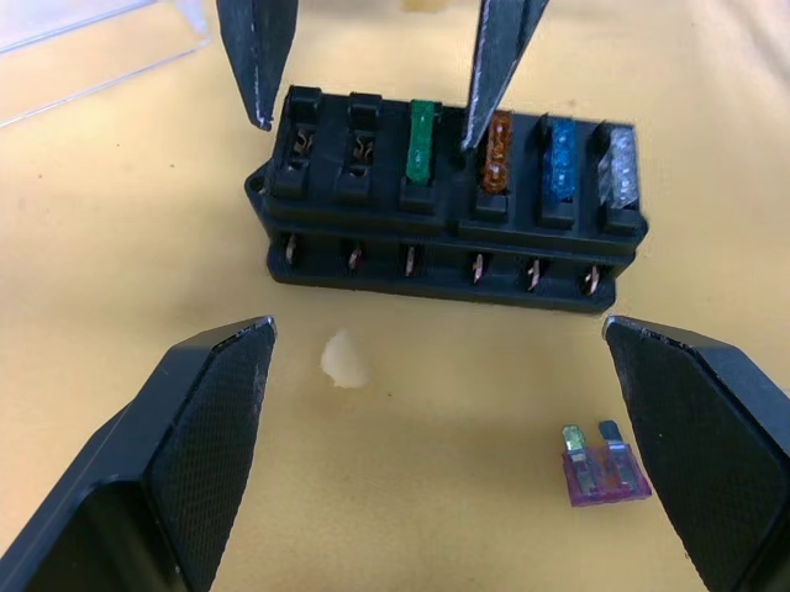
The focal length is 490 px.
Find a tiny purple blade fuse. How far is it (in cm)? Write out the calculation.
Position in the image: (604, 469)
Opposite edges: (599, 424), (610, 502)
Span in the image = sqrt((610 - 599)**2 + (502 - 424)**2) = 79 px
True span ~ 1.8 cm
Distance = focal length * true span / span in the image = 490 * 1.8 / 79 = 11.2 cm
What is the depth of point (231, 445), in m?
0.076
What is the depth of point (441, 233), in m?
0.120
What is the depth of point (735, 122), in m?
0.177
